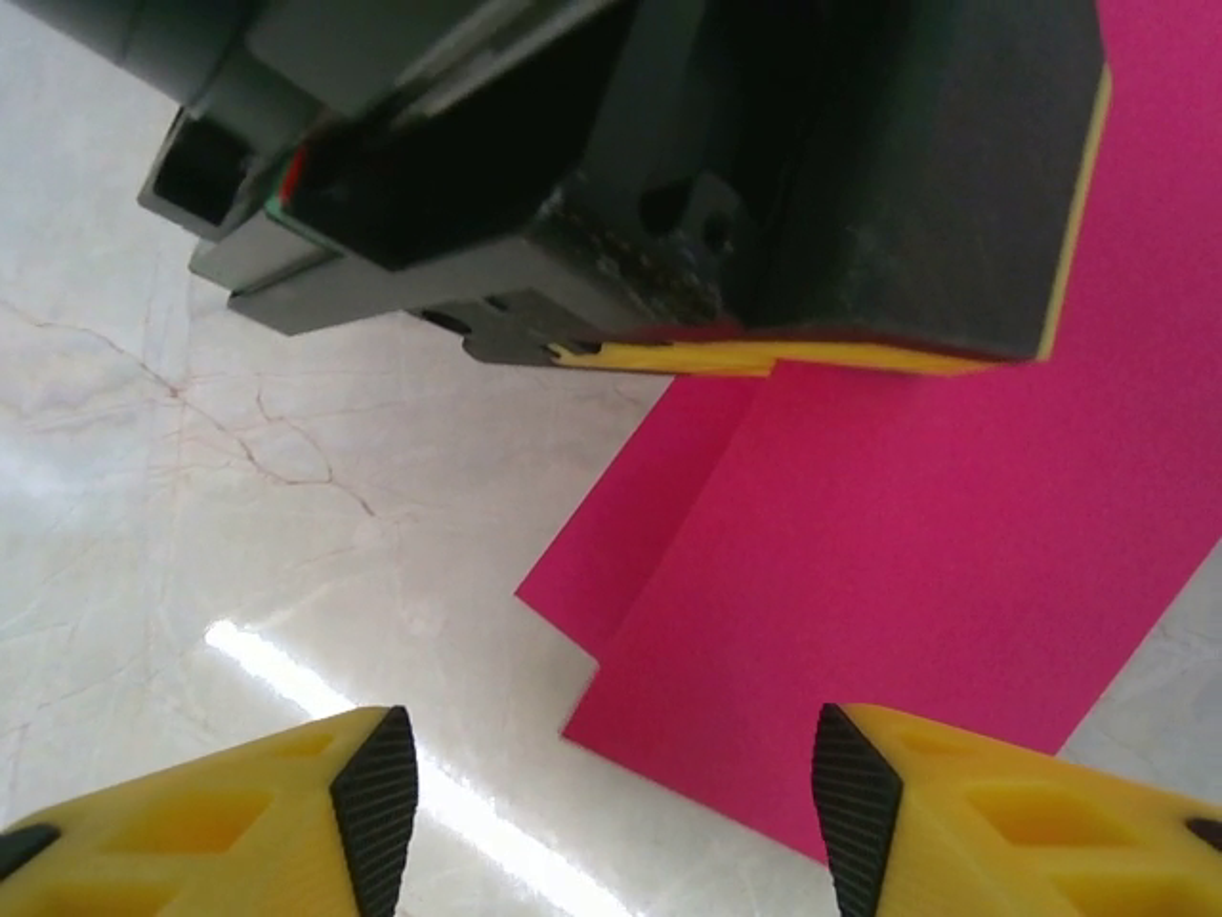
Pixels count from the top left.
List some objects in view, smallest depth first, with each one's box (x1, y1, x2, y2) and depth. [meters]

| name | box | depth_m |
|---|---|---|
| pink paper sheet | [567, 0, 1222, 858] | 0.138 |
| pink paper sheet | [517, 378, 762, 657] | 0.147 |

